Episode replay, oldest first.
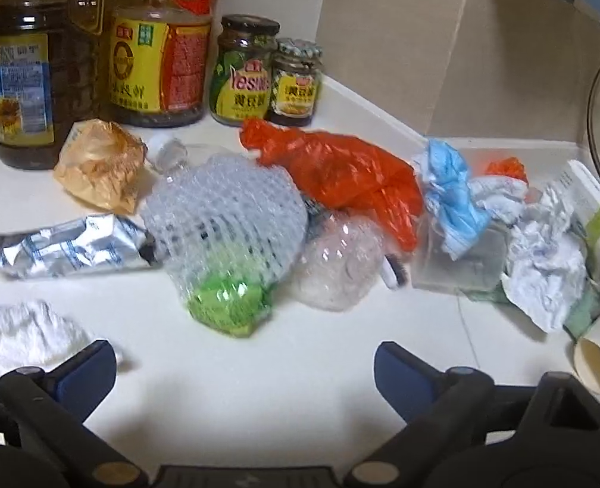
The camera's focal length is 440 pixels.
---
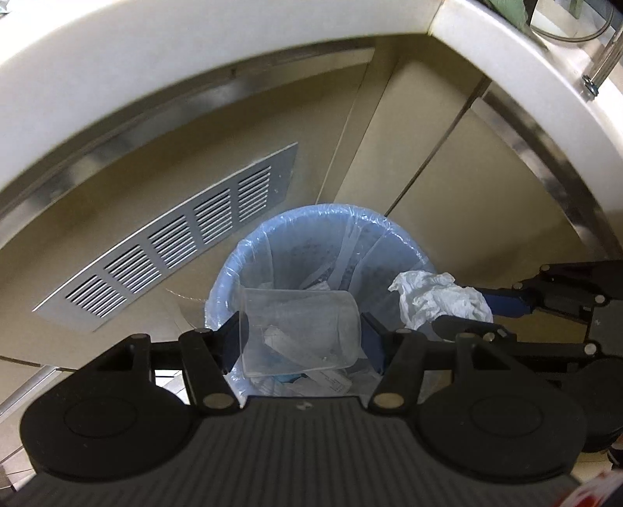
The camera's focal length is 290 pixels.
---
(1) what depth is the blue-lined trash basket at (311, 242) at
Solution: approximately 34.6 cm
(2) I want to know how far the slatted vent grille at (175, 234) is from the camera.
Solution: approximately 19.8 cm
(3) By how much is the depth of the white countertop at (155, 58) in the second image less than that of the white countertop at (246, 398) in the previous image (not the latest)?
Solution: 15.5 cm
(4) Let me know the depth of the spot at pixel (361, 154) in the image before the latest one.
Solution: approximately 33.2 cm
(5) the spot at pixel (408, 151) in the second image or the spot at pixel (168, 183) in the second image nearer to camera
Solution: the spot at pixel (168, 183) in the second image
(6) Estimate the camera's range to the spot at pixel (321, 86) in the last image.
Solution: approximately 17.5 cm
